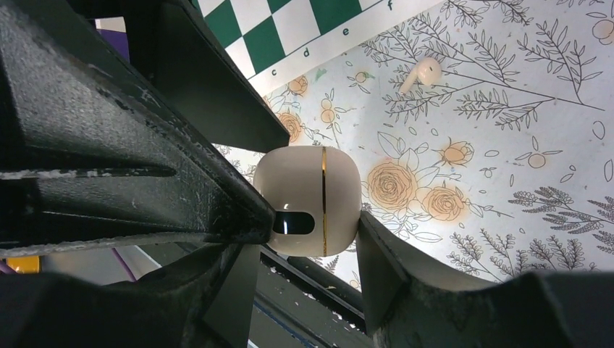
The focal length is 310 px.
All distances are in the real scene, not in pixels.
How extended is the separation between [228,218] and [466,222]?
7.63 inches

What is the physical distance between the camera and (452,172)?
0.226 meters

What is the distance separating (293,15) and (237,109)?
0.497ft

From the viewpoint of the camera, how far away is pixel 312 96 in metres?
0.267

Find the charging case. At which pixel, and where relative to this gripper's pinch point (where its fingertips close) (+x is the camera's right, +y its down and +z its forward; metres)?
(308, 201), offset (0.000, -0.009, -0.029)

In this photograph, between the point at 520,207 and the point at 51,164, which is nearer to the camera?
the point at 51,164

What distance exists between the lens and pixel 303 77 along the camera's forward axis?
0.879 feet

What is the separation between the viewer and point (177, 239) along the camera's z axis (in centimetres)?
9.6

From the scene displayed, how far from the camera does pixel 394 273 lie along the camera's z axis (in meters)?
0.076

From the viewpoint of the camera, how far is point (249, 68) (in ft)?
0.959

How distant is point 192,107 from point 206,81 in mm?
14

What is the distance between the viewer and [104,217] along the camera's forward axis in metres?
0.092

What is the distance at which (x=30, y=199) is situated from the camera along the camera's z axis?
86 millimetres

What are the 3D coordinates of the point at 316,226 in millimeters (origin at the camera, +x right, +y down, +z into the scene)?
(3, 19, 124)

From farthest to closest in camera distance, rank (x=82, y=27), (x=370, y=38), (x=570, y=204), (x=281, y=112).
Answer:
(x=281, y=112) → (x=370, y=38) → (x=570, y=204) → (x=82, y=27)

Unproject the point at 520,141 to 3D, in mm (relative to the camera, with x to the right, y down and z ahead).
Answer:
(135, -23, 200)

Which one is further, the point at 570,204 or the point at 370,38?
the point at 370,38

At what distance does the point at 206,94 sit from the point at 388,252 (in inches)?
4.13
